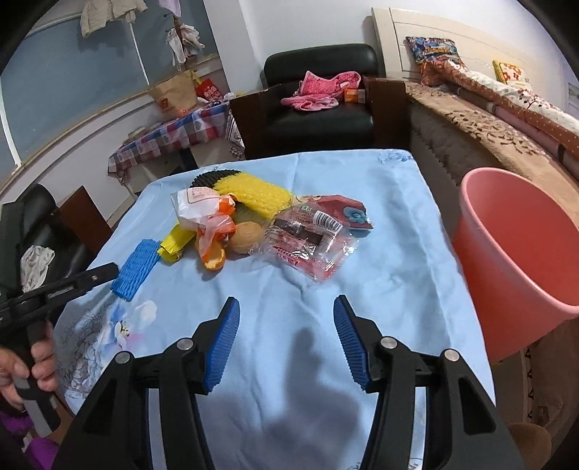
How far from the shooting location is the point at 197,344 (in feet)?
0.25

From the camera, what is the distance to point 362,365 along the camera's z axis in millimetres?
67

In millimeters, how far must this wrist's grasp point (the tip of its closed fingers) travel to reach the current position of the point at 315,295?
51

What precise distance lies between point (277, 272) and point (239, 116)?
3.695 ft

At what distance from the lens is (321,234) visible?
190mm

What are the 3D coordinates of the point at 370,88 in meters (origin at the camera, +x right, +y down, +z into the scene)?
(0.382, -0.726, 0.792)

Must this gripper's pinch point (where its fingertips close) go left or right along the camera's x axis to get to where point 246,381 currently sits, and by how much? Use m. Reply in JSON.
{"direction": "left", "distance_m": 0.030}

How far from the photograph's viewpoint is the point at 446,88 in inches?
29.58

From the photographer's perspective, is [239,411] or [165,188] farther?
[165,188]

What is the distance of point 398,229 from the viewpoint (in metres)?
0.20

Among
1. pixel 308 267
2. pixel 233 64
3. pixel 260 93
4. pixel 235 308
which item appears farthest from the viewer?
pixel 233 64

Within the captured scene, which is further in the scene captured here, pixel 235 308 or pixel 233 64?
pixel 233 64

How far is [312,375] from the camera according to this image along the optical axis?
13.0cm

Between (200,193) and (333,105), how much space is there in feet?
3.72

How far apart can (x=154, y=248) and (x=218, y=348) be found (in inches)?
9.08

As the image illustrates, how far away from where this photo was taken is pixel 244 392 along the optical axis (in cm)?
12.9

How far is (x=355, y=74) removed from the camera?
1022 mm

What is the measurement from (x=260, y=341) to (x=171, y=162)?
2.02 meters

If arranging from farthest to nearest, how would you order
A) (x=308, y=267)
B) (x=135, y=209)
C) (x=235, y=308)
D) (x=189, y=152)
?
1. (x=189, y=152)
2. (x=135, y=209)
3. (x=308, y=267)
4. (x=235, y=308)

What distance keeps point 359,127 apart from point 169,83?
4.611 feet

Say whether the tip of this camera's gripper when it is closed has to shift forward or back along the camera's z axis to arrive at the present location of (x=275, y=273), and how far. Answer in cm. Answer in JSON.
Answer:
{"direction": "forward", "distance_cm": 7.2}

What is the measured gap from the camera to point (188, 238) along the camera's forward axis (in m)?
0.24

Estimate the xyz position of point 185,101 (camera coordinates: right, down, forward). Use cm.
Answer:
(-78.9, -110.8, 131.6)

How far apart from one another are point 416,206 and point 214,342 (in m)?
0.23

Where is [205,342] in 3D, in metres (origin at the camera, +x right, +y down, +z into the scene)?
(-0.032, 0.037, 0.076)

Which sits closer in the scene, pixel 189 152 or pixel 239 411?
pixel 239 411

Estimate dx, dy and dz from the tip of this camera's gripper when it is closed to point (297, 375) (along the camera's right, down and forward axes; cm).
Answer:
(0.6, 5.1, 0.3)
